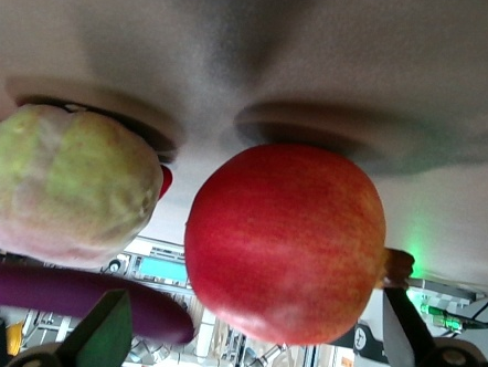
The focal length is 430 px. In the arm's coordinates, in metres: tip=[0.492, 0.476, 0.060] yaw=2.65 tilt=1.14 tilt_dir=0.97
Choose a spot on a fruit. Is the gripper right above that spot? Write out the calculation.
Fruit: at (286, 254)
Spot straight below the gripper: (290, 146)
Gap right in the picture: about 0.007 m
Gap up in the picture: about 0.029 m (as if seen from straight overhead; perspective puts the point's pixel below the landing spot)
Picture right, in the arm's axes = (cos(yaw), sin(yaw)) = (cos(2.65), sin(2.65)) = (-0.882, 0.472)
Picture up, in the arm's axes = (-sin(yaw), cos(yaw)) = (-0.472, -0.882)
Move = gap right * picture right + gap up * picture up = 0.007 * (-0.882, 0.472) + 0.029 * (-0.472, -0.882) = (-0.020, -0.022) m
New position = tip + move = (0.492, 0.476) + (-0.020, -0.022) = (0.472, 0.454) m
Distance to move = sqrt((-0.020)^2 + (-0.022)^2) = 0.030 m
Lined up (within 0.02 m)? 0.030 >= 0.02, so no
